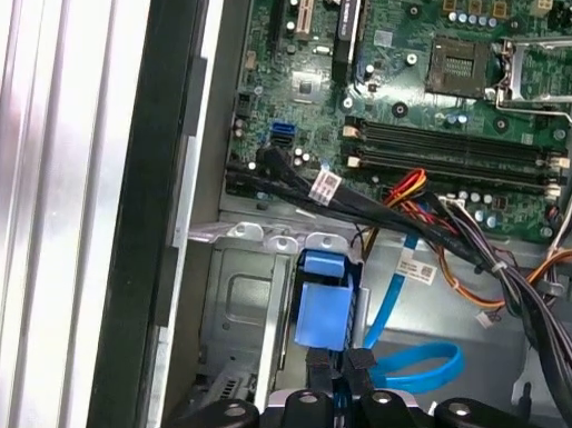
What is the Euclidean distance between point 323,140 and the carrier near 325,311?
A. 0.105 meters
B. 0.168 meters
B.
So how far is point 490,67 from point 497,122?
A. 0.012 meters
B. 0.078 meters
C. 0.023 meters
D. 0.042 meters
D.
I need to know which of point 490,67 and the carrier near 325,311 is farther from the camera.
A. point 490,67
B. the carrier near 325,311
A.
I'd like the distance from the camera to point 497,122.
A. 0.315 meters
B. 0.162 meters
A.
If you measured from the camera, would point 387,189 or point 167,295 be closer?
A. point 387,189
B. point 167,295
B.
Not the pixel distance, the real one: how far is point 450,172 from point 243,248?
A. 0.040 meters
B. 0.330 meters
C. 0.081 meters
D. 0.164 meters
D.
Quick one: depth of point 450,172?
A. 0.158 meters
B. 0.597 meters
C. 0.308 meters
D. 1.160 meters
C.
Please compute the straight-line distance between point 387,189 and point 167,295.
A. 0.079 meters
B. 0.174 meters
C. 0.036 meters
B.
